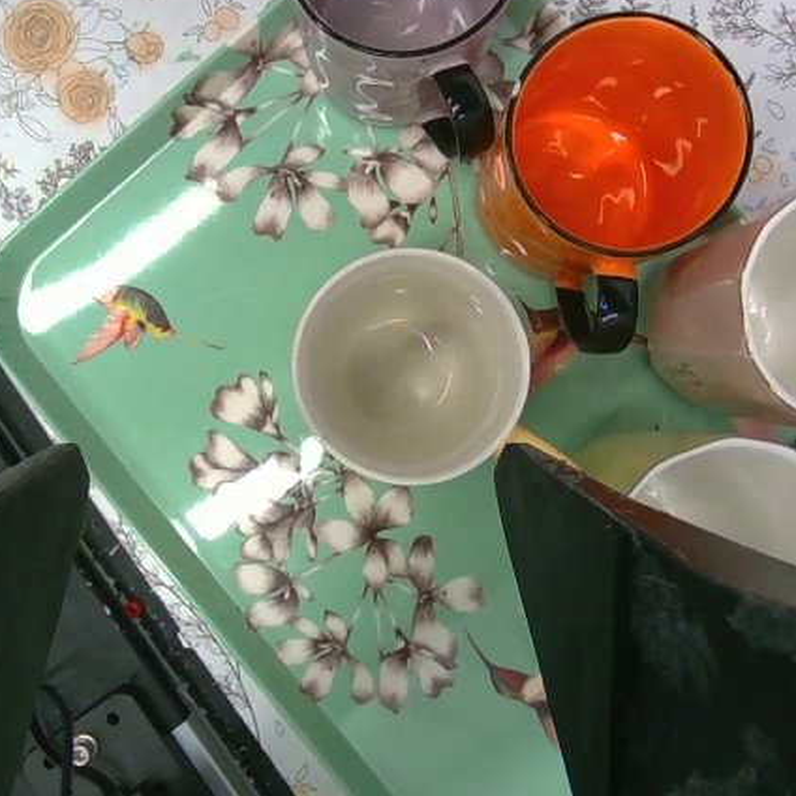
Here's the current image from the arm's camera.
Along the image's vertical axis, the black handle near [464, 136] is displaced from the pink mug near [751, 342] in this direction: up.
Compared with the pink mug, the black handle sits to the left in the photo.
